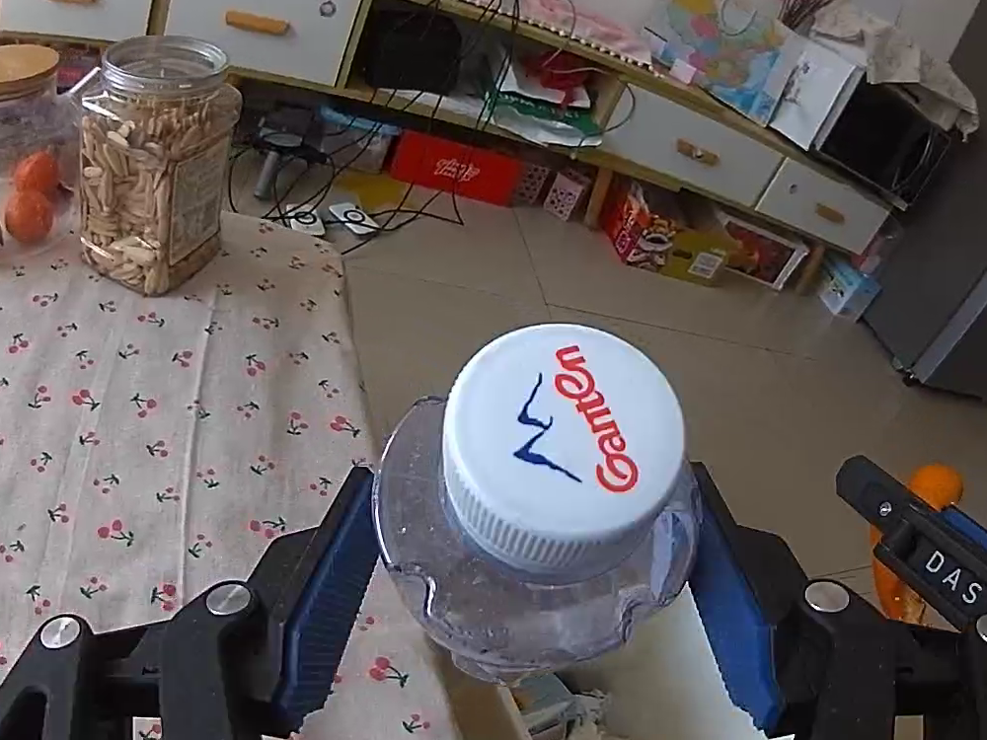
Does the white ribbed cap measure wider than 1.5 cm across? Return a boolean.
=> True
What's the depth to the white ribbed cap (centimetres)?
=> 8.6 cm
